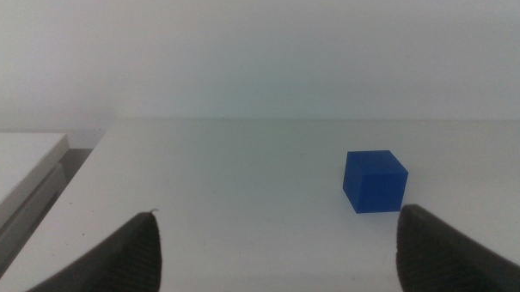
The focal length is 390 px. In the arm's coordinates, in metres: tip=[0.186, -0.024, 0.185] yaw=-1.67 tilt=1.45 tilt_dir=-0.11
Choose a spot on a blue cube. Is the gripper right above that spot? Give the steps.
Blue cube: at (375, 182)
Where the gripper would land: below the image
Gap right in the image ~ 0.124 m
Gap up in the image ~ 0.251 m
Image right, in the arm's axes = (cos(yaw), sin(yaw)) = (cos(-1.67), sin(-1.67)) = (-0.099, -0.995)
Image up, in the arm's axes = (-sin(yaw), cos(yaw)) = (0.995, -0.099)
Move = gap right * image right + gap up * image up = 0.124 * (-0.099, -0.995) + 0.251 * (0.995, -0.099) = (0.237, -0.148) m
Goal = tip + move = (0.186, -0.024) + (0.237, -0.148) = (0.423, -0.172) m
Distance to move = sqrt(0.237**2 + (-0.148)**2) = 0.279 m
Lined up (within 0.02 m)? 0.279 >= 0.02, so no
